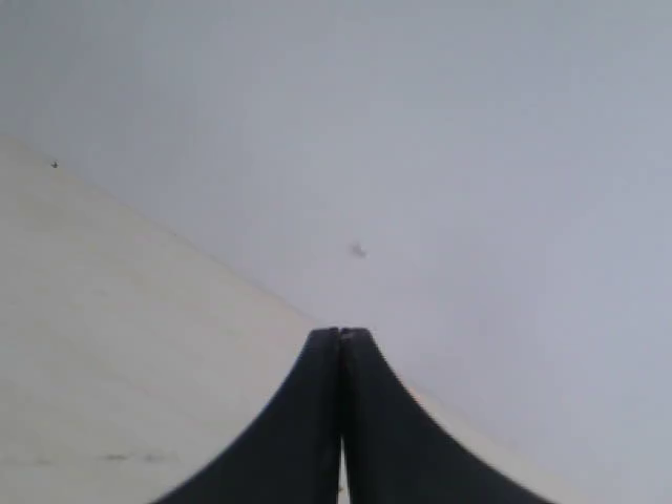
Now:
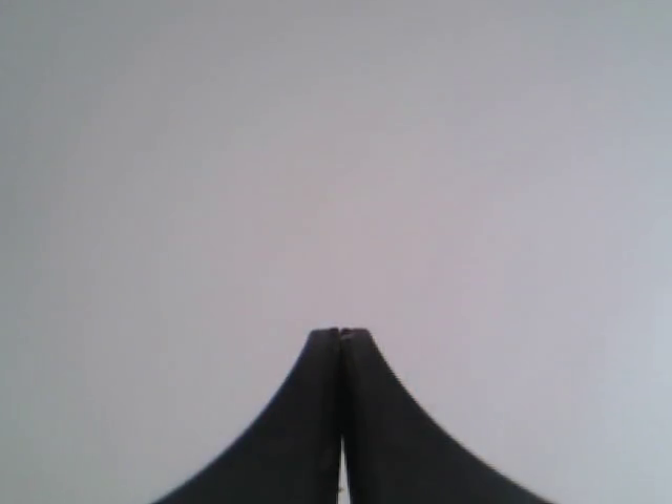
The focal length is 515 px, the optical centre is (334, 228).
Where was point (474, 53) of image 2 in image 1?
out of view
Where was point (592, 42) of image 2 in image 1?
out of view
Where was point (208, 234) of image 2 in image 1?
out of view
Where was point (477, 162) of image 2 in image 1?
out of view
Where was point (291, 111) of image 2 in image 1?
out of view
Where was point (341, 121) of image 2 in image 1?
out of view
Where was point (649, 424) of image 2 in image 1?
out of view
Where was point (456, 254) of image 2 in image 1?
out of view
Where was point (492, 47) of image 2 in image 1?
out of view
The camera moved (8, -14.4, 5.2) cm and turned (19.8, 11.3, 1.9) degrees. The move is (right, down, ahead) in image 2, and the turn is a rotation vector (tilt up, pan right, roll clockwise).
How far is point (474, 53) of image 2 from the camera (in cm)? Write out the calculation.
Match in image 1: out of view, so can't triangulate
Depth by eye ≈ 49.6 cm
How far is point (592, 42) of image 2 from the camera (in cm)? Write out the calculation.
Match in image 1: out of view, so can't triangulate
Depth by eye ≈ 49.0 cm
